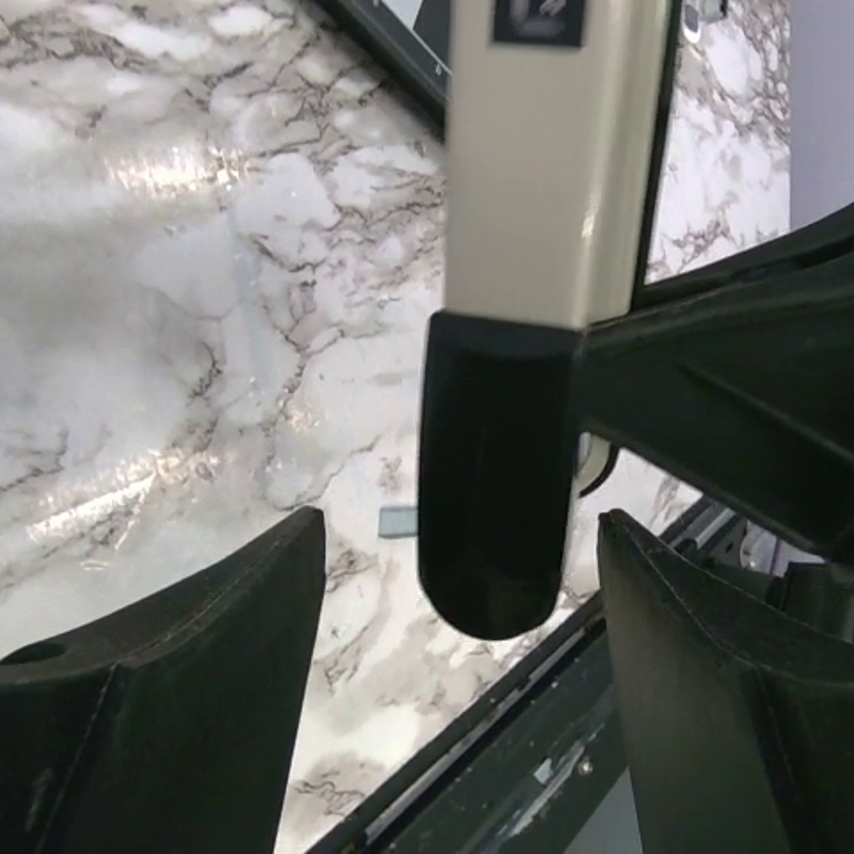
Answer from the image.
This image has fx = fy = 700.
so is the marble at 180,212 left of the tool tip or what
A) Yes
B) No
A
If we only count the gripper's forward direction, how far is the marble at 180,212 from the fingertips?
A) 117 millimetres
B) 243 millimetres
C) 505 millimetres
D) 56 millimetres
A
